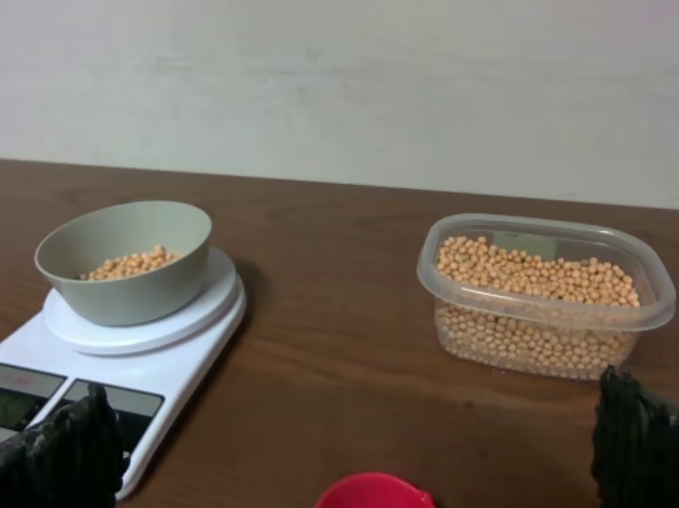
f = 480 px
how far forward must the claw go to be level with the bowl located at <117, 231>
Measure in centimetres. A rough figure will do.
Around 29 cm forward.
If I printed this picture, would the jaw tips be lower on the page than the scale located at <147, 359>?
Yes.
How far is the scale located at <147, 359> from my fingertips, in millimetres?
That's about 268 mm.
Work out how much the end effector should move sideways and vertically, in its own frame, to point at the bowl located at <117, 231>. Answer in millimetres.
In the tool frame, pointing the fingers straight at the bowl located at <117, 231> calls for a shift of 188 mm to the left and 70 mm down.
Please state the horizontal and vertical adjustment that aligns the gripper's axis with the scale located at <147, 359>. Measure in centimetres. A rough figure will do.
Shift 14 cm to the left and 12 cm down.
